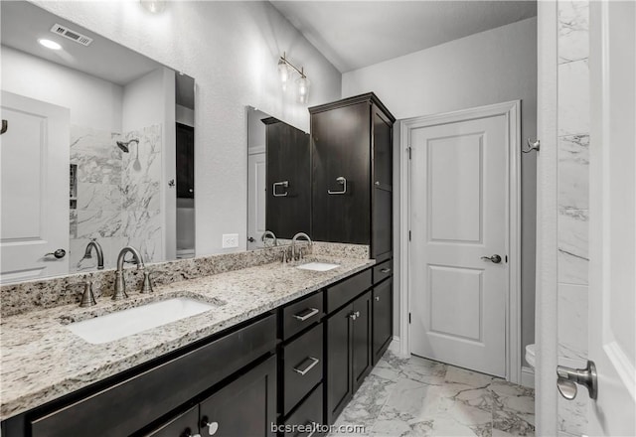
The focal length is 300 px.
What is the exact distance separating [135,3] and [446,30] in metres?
2.25

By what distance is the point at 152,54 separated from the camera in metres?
1.45

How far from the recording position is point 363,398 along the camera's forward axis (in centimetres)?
207

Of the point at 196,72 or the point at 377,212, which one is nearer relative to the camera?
the point at 196,72

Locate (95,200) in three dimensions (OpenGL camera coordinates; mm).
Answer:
(-922, 76, -1228)

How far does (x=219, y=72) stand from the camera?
1.78 m

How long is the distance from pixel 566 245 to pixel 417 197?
1626 millimetres

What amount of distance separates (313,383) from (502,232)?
6.12 ft

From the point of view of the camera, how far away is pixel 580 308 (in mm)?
1080

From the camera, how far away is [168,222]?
59.1 inches

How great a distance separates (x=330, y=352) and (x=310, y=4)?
2.37 m

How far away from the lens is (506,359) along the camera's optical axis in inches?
91.4

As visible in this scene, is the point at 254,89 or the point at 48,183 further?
the point at 254,89

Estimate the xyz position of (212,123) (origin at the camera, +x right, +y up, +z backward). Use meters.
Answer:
(-0.62, 0.56, -1.73)

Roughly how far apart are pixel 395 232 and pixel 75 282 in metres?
2.36

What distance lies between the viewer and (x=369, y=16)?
7.43ft

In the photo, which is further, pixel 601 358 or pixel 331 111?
pixel 331 111

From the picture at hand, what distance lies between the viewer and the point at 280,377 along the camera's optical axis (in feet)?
4.12

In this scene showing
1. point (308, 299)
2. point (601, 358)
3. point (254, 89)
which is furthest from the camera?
point (254, 89)

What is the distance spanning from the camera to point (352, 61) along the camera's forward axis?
9.51 feet

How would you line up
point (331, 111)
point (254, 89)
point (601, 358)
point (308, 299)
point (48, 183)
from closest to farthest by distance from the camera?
point (601, 358)
point (48, 183)
point (308, 299)
point (254, 89)
point (331, 111)

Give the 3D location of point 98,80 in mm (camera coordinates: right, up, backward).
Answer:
(-919, 577, -1240)

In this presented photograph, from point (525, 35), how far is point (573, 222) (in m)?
1.98
